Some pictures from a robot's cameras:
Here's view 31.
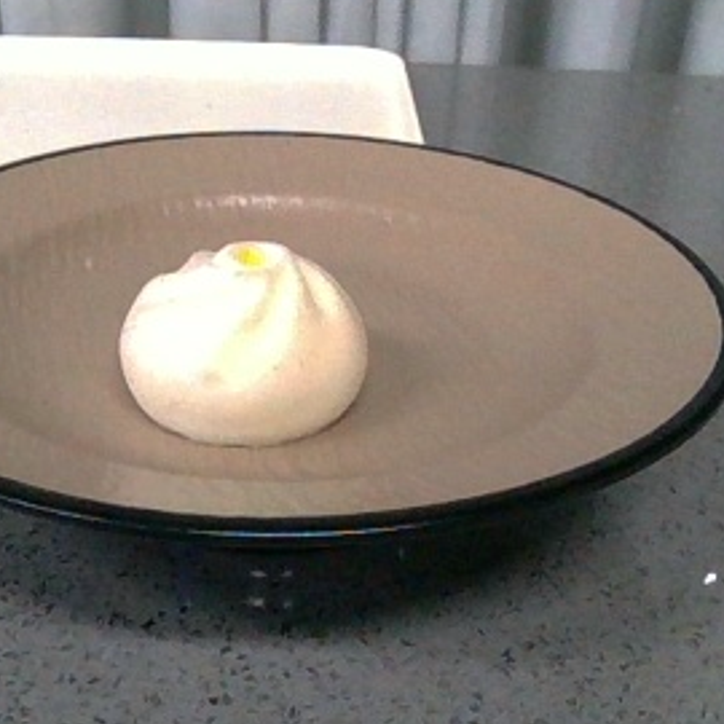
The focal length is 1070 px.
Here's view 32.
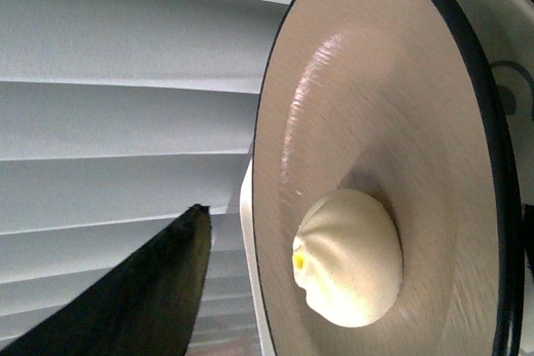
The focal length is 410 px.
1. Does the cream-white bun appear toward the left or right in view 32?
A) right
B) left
A
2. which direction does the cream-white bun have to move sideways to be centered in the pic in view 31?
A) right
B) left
A
